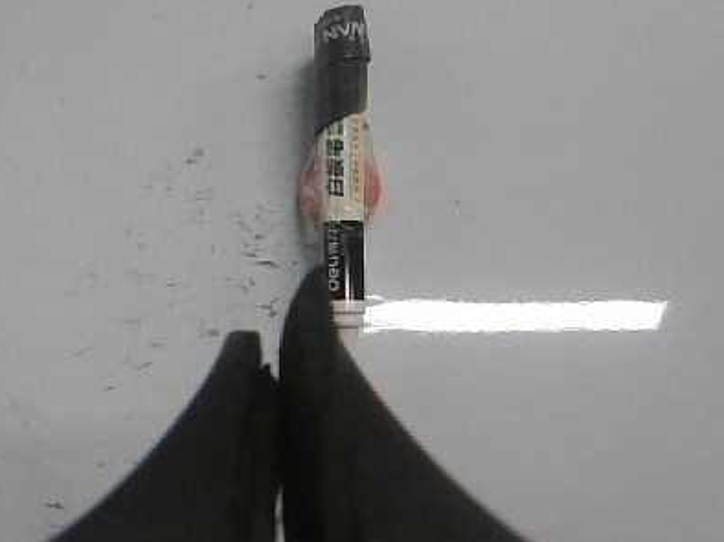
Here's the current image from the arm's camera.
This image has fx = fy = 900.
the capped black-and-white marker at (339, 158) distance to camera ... 317 mm.
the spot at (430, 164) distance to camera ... 346 mm.
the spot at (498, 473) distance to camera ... 336 mm.
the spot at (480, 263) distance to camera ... 343 mm.
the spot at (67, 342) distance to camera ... 329 mm.
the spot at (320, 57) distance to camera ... 324 mm.
